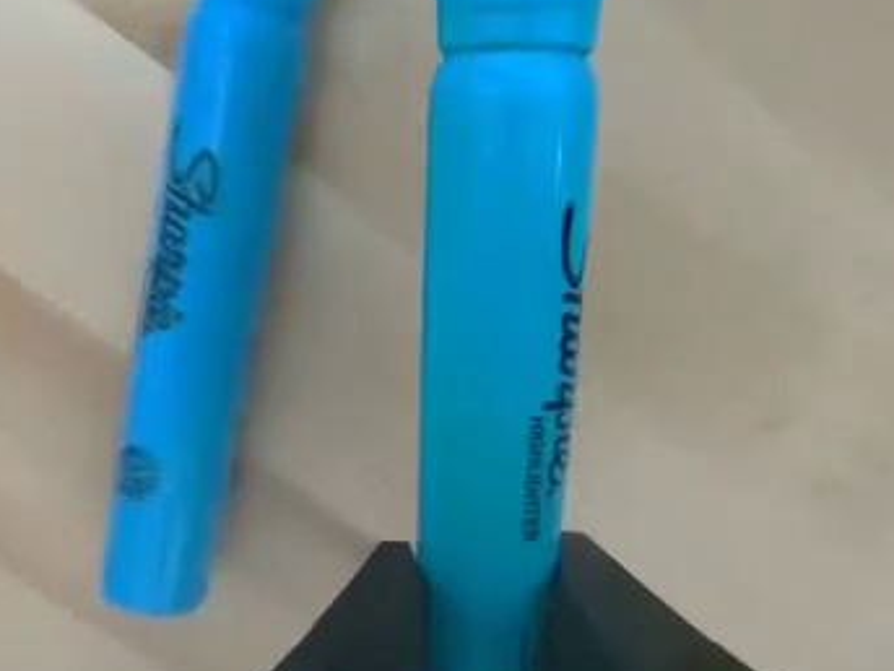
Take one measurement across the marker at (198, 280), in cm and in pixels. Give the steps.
Actual span ≈ 1.7 cm
Edges: (147, 271), (262, 292)
Span in the image = √((262 - 147)² + (292 - 271)²) = 117 px
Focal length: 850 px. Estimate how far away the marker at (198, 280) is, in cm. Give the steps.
Distance from the camera = focal length · actual span / span in the image = 850 · 1.7 / 117 = 12.4 cm
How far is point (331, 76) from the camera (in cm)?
12.7
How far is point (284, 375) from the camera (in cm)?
14.3
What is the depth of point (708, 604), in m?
0.15
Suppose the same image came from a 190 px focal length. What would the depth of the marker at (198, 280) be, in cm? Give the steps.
Distance from the camera = focal length · actual span / span in the image = 190 · 1.7 / 117 = 2.8 cm
